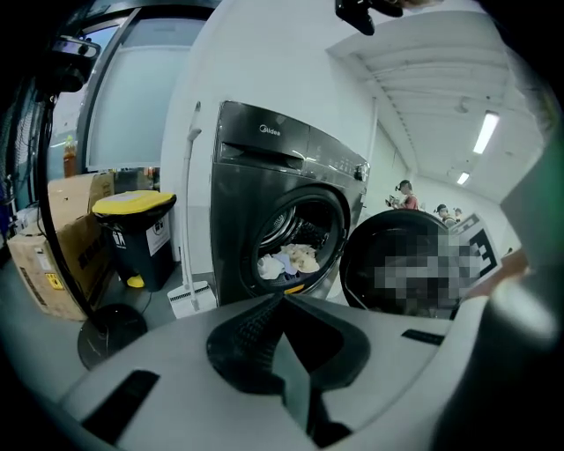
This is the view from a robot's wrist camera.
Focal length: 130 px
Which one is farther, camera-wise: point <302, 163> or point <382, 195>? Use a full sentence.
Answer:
Checking point <302, 163> against point <382, 195>, the farther from the camera turns out to be point <382, 195>.
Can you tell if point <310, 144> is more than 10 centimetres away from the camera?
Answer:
yes
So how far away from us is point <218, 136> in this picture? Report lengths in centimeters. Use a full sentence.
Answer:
The camera is separated from point <218, 136> by 21.2 centimetres.
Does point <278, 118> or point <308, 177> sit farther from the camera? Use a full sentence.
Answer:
Of the pair point <278, 118> and point <308, 177>, the one farther out is point <308, 177>.
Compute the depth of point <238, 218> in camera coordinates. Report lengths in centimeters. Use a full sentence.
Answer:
The depth of point <238, 218> is 28.8 centimetres.
